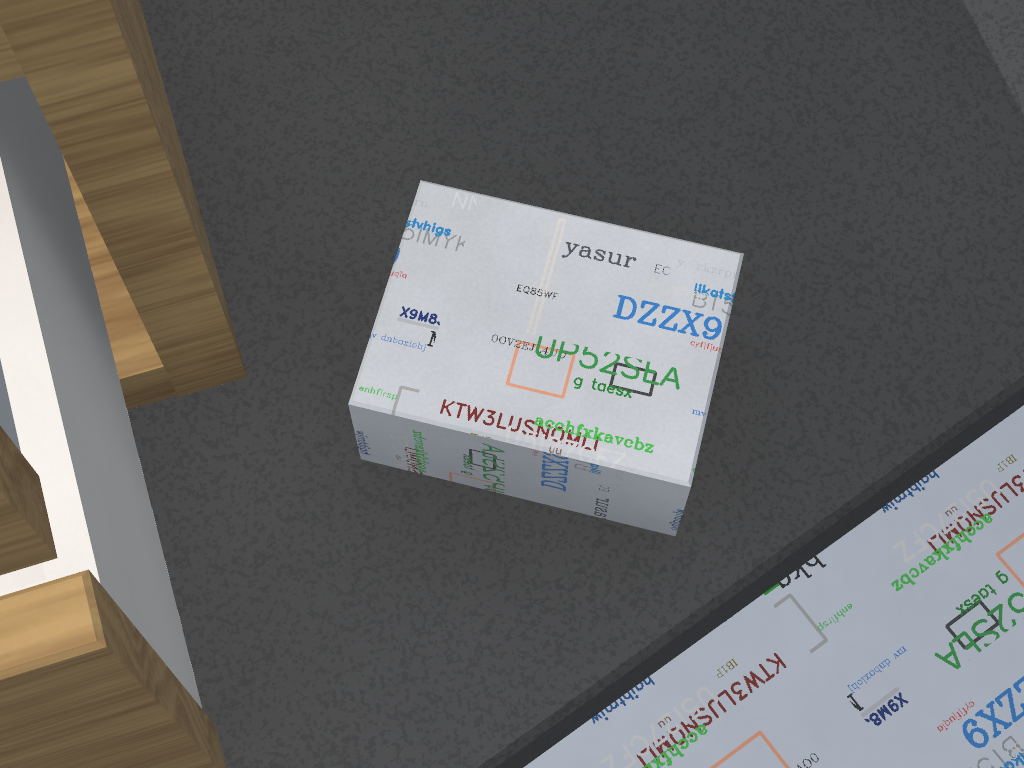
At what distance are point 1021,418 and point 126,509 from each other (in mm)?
1148

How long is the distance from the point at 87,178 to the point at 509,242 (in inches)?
4.08

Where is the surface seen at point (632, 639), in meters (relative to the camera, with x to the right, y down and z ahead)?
(0.027, 0.058, 0.364)

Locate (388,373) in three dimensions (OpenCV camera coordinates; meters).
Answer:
(-0.027, -0.002, 0.351)

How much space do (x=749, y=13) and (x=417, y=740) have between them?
211mm

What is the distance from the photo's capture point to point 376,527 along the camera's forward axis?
37.4 cm

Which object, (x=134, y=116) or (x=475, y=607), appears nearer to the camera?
(x=134, y=116)

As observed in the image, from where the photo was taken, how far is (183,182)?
1.141ft

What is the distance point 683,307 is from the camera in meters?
0.36

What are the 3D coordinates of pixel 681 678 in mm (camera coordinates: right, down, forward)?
(132, 229, 1259)

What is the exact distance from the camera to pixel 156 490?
0.38m

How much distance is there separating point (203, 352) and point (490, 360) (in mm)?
68

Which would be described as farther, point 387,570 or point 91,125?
point 387,570

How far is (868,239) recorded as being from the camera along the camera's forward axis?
15.93 inches

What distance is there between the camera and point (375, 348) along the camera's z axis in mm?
354

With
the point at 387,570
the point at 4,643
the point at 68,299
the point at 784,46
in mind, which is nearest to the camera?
the point at 4,643

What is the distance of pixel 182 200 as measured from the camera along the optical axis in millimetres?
311

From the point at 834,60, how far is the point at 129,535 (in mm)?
228

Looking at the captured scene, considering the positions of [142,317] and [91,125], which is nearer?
[91,125]

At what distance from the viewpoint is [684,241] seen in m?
0.36

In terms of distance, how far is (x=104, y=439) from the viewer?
31.2cm

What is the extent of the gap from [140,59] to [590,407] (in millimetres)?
117

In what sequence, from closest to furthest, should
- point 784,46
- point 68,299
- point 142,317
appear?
point 68,299 < point 142,317 < point 784,46
